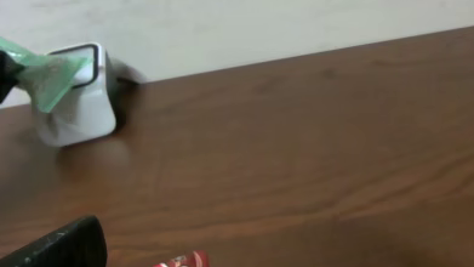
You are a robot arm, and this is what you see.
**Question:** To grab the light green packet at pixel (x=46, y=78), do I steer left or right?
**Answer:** Left

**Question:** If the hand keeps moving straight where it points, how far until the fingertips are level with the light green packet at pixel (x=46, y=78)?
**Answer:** 325 mm

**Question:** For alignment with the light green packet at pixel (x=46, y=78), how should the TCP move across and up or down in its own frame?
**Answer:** Left 274 mm, down 76 mm

